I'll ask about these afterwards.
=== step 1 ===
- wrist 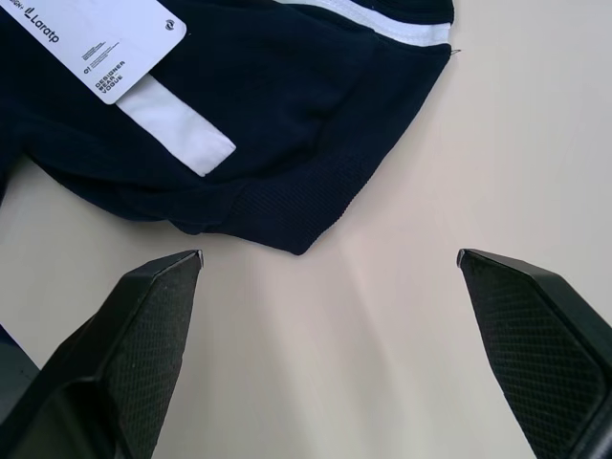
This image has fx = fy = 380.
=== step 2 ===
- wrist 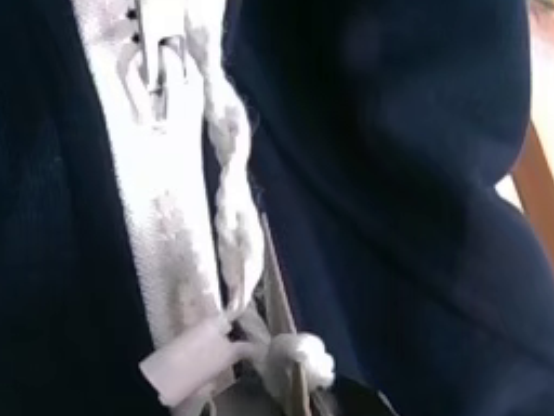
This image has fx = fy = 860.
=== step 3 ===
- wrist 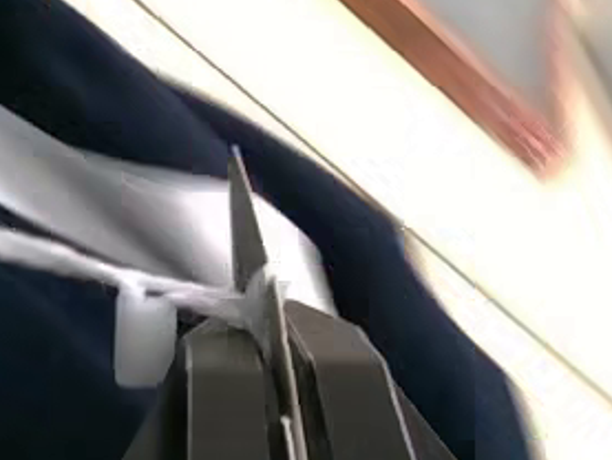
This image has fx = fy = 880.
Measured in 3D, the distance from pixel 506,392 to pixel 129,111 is 9.4 centimeters.
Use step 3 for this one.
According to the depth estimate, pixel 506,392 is 18.2 centimeters from the camera.
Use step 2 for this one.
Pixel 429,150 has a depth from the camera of 15.9 centimeters.
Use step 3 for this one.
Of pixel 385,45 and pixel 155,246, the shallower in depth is pixel 155,246.
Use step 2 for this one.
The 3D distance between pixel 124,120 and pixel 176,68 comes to 0.9 centimeters.
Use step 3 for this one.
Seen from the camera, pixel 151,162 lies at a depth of 15.7 centimeters.
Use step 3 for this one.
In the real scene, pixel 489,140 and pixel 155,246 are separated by 19.3 centimeters, point to point.
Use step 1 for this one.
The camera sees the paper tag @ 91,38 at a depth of 17.4 centimeters.
